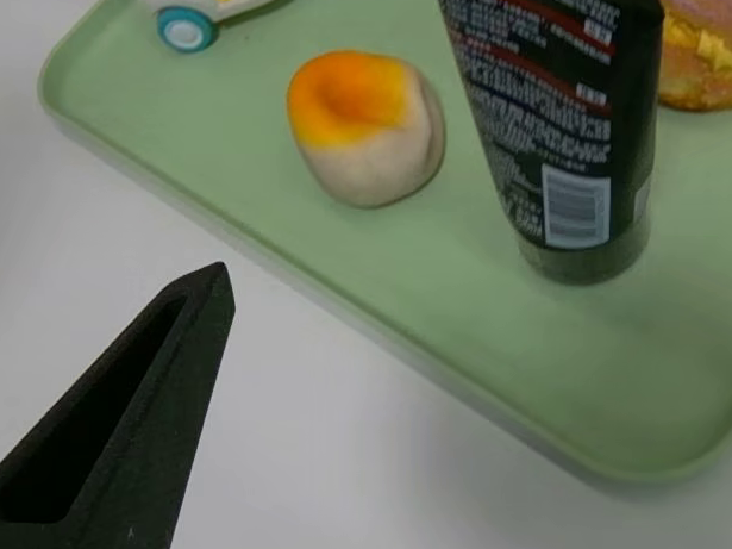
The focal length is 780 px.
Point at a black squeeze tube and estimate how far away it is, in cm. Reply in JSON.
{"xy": [554, 27], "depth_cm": 18.4}
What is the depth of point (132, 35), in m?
0.40
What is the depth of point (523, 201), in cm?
24.0
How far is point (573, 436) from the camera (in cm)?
25.4
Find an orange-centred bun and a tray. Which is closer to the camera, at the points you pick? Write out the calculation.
Orange-centred bun: at (363, 108), depth ≈ 29.3 cm
Tray: at (623, 367), depth ≈ 25.9 cm
Comparison: 25.9 < 29.3
Answer: tray
